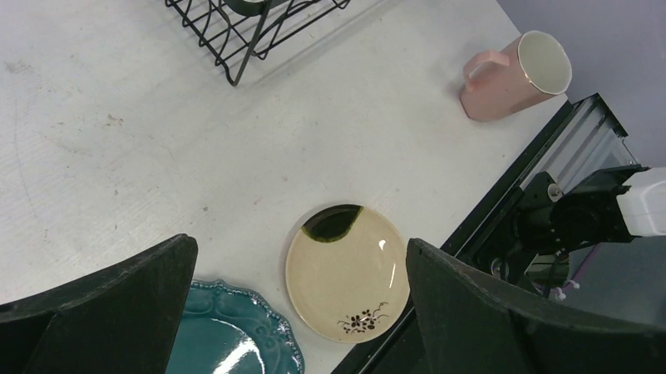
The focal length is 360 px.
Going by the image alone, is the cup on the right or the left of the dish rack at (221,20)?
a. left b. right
b.
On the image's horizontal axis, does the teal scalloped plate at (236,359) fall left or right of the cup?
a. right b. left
b.
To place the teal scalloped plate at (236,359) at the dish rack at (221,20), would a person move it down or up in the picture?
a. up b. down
a.
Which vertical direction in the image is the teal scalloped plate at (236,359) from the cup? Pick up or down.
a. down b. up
a.
